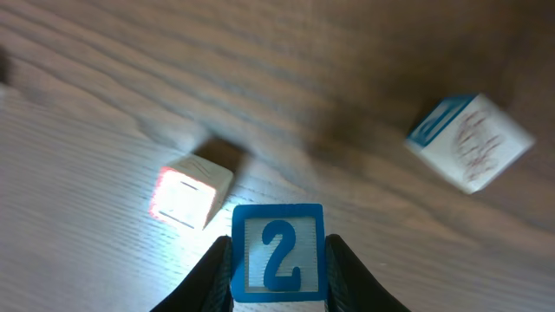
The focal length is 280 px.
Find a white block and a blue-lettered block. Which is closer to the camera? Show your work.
White block: at (466, 139), depth ≈ 11.6 cm
Blue-lettered block: at (278, 237), depth ≈ 8.8 cm
Comparison: 8.8 < 11.6
Closer: blue-lettered block
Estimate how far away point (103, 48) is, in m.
0.163
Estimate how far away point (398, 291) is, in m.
0.166
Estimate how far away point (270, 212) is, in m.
0.090
